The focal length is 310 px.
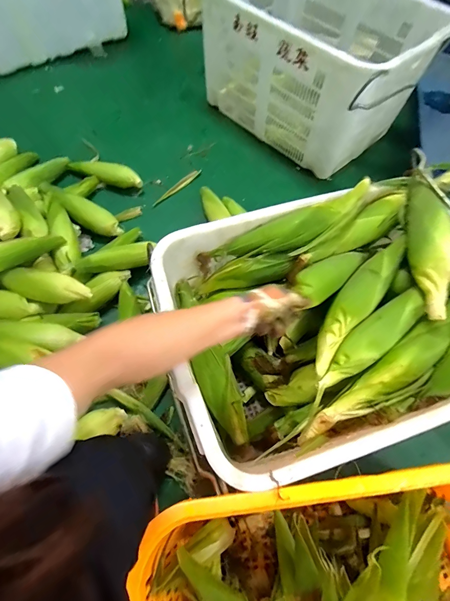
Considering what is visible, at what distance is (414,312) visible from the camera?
540 mm

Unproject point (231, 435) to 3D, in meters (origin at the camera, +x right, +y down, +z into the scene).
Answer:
(0.013, 0.254, 0.591)

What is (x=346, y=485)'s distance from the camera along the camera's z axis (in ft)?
1.320

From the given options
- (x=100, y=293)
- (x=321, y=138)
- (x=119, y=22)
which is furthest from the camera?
(x=119, y=22)

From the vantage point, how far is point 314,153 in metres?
1.008

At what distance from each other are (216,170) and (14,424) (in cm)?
101.0

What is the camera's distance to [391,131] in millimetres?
1074

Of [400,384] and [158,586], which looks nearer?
[158,586]

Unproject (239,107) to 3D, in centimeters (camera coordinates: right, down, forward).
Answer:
(5.5, -73.0, 119.0)

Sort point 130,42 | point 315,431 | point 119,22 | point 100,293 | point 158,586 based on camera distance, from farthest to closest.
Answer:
point 119,22 → point 130,42 → point 100,293 → point 315,431 → point 158,586

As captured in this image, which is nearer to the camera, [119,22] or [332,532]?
[332,532]

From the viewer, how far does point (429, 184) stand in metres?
0.586

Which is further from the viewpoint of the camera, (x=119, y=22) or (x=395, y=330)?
(x=119, y=22)

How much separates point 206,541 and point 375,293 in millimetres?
509

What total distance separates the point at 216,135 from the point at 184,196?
0.297m

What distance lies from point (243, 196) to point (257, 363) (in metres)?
0.629

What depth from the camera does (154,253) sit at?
53.1cm

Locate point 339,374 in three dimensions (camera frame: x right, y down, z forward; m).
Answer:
(0.200, 0.129, 0.547)

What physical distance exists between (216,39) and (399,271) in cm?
100.8

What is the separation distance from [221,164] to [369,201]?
0.587 metres

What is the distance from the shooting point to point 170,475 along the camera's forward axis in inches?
25.10

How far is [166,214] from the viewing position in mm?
1006

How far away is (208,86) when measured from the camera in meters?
1.210
